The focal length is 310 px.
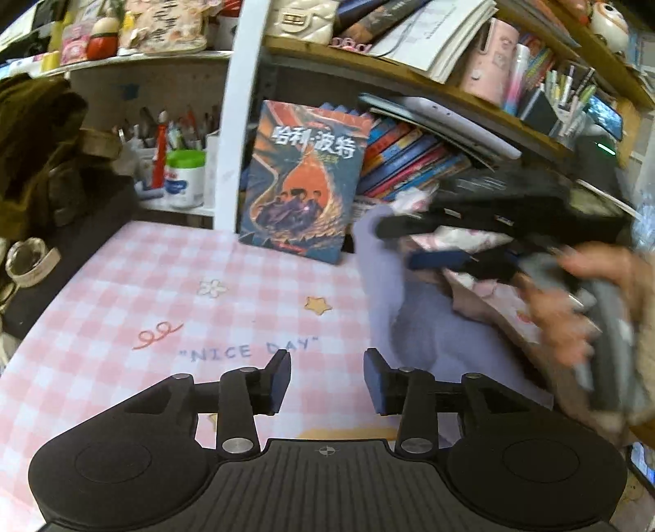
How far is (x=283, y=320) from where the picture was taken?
0.359 meters

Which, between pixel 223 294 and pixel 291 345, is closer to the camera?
pixel 291 345

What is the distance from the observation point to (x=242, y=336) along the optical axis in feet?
1.062

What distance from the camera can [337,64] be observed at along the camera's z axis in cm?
41.9

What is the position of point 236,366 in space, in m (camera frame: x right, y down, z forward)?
(-0.092, 0.084, 0.290)

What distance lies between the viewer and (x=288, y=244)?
0.473m

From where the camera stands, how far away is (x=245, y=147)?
1.396 feet

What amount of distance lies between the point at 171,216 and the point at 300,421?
17.95 inches

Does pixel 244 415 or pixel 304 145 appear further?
pixel 304 145

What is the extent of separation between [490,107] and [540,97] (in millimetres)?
114

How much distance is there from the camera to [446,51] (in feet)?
1.068

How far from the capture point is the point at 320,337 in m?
0.350

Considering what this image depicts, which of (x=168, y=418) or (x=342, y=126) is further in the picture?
(x=342, y=126)

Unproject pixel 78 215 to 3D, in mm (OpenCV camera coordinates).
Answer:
(-379, -103, 341)

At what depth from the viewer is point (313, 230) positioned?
0.461m

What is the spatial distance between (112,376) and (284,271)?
277 millimetres

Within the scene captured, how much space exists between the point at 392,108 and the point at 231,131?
26.2 centimetres

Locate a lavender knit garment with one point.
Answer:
(430, 327)

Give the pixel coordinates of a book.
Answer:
[303,180]

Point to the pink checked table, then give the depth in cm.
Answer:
[164,295], 34.3 cm
